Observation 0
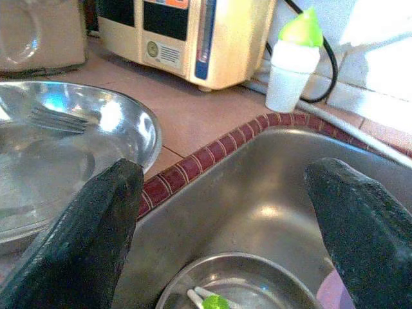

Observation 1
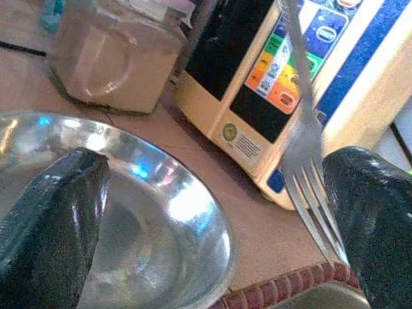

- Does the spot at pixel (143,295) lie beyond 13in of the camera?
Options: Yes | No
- No
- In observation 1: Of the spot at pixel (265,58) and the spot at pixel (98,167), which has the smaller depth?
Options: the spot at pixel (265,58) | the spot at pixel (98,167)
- the spot at pixel (98,167)
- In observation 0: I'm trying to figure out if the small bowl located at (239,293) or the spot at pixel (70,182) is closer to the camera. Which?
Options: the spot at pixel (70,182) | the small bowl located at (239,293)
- the spot at pixel (70,182)
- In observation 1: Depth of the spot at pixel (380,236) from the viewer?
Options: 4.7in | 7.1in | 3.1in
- 3.1in
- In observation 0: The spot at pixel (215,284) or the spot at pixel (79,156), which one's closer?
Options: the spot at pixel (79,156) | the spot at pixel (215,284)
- the spot at pixel (79,156)
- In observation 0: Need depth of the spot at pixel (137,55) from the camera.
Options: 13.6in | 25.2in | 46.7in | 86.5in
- 13.6in
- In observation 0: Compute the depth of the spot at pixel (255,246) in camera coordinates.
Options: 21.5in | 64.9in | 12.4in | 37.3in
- 12.4in
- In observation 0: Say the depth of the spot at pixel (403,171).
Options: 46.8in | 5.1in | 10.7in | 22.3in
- 10.7in
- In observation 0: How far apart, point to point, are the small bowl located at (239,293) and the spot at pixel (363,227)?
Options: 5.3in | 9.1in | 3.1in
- 9.1in
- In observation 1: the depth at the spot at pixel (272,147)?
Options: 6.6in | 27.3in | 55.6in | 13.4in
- 13.4in
